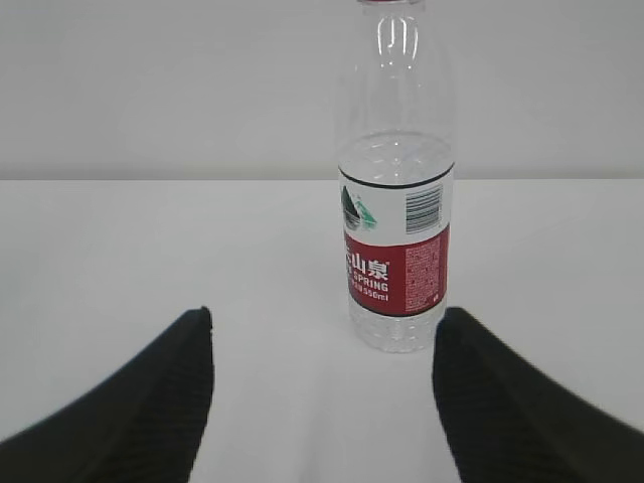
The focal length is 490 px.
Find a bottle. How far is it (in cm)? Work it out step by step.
Location: (394, 103)
Opposite edges: (339, 175), (452, 177)
Span in pixels = √((452 - 339)² + (177 - 175)²) = 113 px
True span ≈ 5.9 cm
Depth = focal length · true span / span in pixels = 490 · 5.9 / 113 = 25.6 cm
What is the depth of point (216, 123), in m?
0.52
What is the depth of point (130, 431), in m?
0.07
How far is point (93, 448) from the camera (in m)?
0.07
